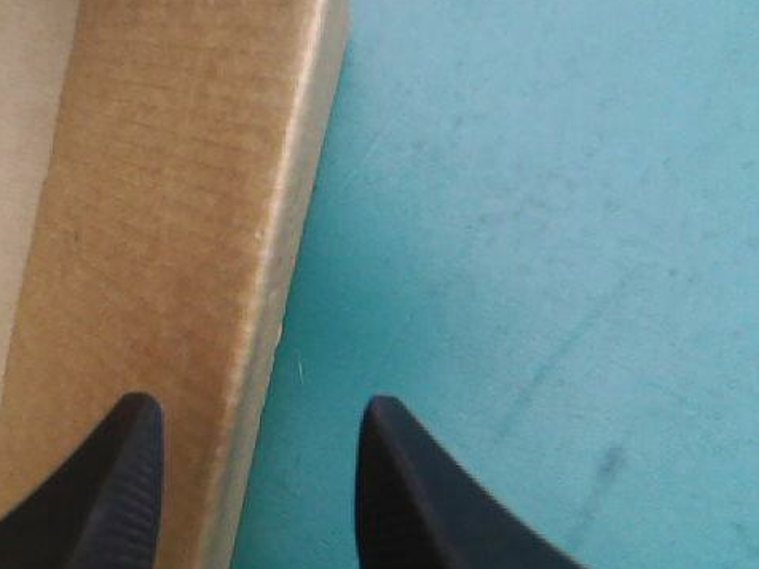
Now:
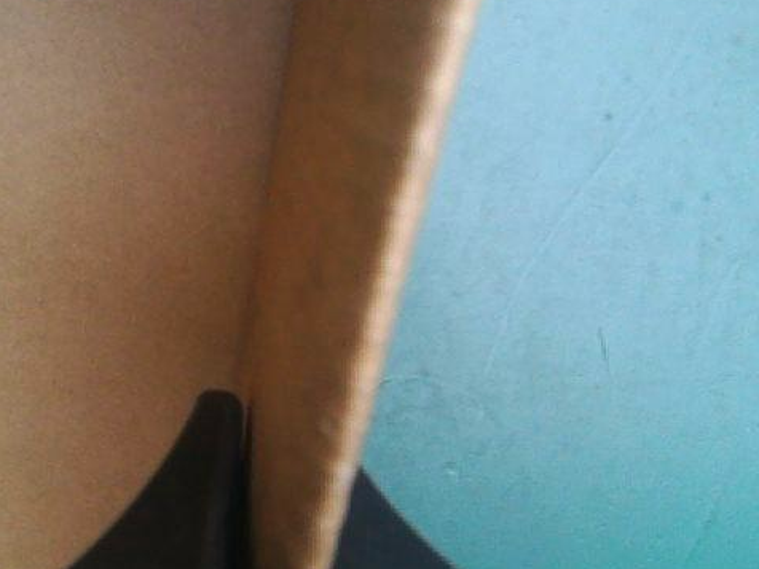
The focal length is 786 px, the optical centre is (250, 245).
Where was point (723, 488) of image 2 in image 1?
hidden
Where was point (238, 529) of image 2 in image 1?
on the gripper
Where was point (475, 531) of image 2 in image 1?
hidden
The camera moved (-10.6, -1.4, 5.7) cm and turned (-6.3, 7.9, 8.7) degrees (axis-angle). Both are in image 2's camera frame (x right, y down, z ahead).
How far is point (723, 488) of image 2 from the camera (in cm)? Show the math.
In image 1: hidden, so can't triangulate
Estimated depth ≈ 19.6 cm
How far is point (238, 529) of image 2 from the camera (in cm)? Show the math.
In image 1: it moves with the camera, so can't triangulate
Estimated depth ≈ 9.2 cm
